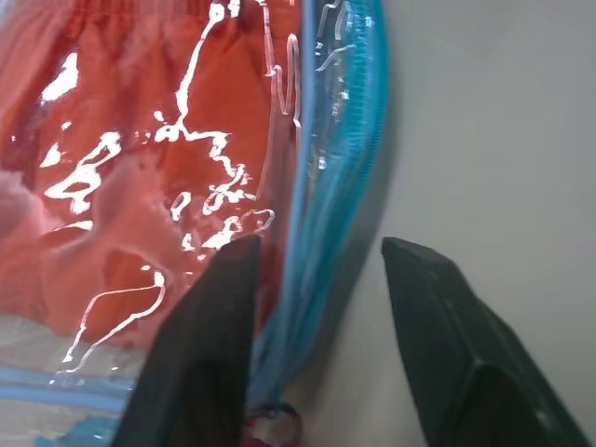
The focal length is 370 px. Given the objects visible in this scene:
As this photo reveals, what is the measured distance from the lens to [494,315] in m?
0.067

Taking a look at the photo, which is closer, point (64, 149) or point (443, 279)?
point (443, 279)

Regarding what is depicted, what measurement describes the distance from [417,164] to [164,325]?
0.095m

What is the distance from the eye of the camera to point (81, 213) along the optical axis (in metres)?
0.126

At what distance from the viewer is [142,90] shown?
133mm

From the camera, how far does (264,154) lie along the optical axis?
0.118 m

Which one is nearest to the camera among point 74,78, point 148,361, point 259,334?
point 148,361

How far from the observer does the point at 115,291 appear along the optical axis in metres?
0.118

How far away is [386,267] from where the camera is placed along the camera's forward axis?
0.314 ft

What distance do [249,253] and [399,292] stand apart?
1.46 inches

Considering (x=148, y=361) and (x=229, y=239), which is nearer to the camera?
(x=148, y=361)

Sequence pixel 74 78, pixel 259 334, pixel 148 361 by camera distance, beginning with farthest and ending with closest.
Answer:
1. pixel 74 78
2. pixel 259 334
3. pixel 148 361

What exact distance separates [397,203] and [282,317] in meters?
0.053

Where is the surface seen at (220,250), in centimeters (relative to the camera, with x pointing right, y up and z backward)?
(-1.8, -0.6, -8.5)

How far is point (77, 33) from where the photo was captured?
14.0 centimetres

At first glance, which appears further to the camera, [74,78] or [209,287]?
[74,78]

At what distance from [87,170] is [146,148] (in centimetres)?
2.4

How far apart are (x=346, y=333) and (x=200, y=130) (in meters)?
0.082

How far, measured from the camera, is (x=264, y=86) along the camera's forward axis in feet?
0.409

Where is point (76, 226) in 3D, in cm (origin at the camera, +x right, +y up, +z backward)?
(-7.6, -0.1, -12.5)

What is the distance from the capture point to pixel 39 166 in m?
0.134

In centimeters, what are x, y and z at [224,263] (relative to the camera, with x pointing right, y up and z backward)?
(-1.6, -0.8, -7.9)

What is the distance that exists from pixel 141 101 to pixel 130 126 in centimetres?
1.0
